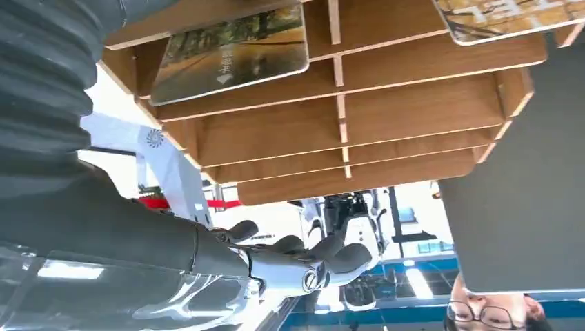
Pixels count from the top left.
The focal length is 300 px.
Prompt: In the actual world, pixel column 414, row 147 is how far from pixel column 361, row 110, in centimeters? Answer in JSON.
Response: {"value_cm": 5.0}

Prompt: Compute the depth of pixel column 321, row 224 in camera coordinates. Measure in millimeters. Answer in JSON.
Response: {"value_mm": 1969}

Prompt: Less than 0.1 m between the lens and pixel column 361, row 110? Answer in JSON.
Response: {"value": false}

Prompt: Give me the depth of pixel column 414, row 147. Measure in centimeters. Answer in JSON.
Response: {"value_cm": 21.3}

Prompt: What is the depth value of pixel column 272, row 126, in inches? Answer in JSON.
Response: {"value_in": 8.0}

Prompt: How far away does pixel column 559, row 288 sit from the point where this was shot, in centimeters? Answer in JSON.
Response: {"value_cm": 21.1}

